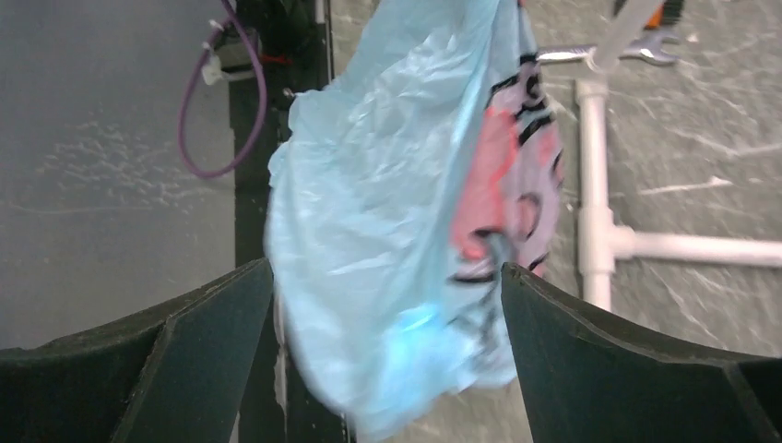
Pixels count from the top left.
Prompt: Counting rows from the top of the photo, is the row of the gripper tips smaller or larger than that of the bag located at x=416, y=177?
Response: Larger.

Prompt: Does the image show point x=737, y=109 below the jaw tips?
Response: No.

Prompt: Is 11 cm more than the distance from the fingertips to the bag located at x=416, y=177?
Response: Yes.

